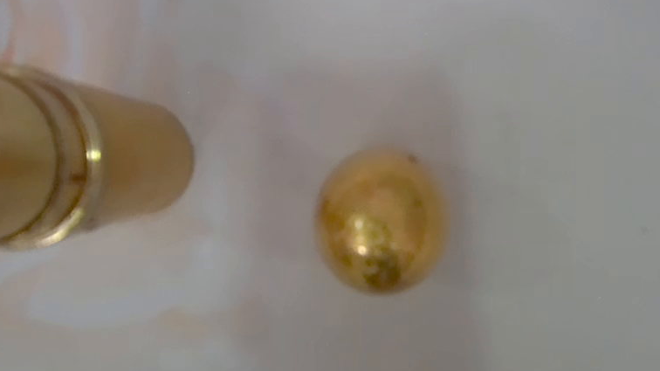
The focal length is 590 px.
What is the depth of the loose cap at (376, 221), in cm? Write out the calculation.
Actual span ≈ 1.6 cm
Opposite edges: (315, 221), (448, 221)
Span in the image = 448 - 315 = 133 px
Depth = focal length · actual span / span in the image = 590 · 1.6 / 133 = 7.1 cm
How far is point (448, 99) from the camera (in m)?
0.101
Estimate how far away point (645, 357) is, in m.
0.104
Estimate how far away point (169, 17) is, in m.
0.100
